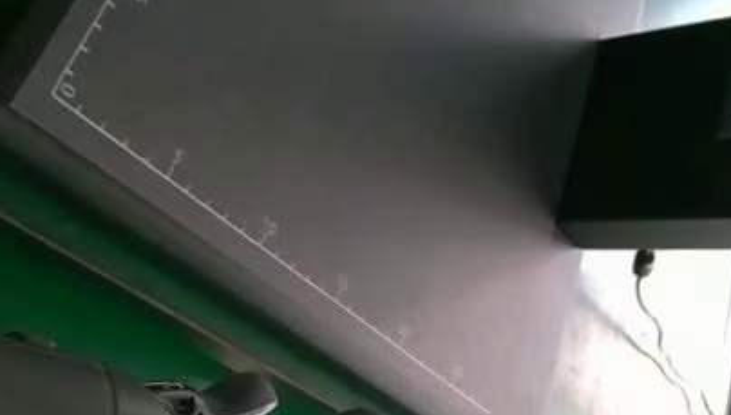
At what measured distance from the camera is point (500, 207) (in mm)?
442

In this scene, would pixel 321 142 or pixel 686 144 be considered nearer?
pixel 321 142

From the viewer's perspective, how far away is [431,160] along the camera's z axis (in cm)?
39.4

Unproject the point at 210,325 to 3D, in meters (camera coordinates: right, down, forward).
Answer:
(-0.064, 0.049, 0.321)

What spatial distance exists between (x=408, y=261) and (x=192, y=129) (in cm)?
13.5

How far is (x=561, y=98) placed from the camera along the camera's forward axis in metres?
0.501

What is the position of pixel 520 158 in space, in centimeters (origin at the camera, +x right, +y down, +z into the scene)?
(9.1, -2.8, 45.9)

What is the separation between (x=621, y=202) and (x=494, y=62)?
115 mm

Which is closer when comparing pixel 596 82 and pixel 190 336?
pixel 190 336

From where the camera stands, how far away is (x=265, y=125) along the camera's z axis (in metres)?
0.312

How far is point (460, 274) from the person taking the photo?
40.9 cm

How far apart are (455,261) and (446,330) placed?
0.036m

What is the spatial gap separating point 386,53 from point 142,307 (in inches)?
6.39

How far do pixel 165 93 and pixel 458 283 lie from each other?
19.5 cm

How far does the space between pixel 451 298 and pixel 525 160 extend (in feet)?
0.357

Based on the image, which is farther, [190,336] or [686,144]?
[686,144]

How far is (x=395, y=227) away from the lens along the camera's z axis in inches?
14.61

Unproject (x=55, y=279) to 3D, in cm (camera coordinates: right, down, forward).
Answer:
(-11.4, 2.7, 28.4)

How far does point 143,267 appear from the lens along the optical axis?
0.296 metres

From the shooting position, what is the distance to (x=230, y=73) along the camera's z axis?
0.301 meters

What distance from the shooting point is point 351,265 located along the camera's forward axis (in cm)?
34.7
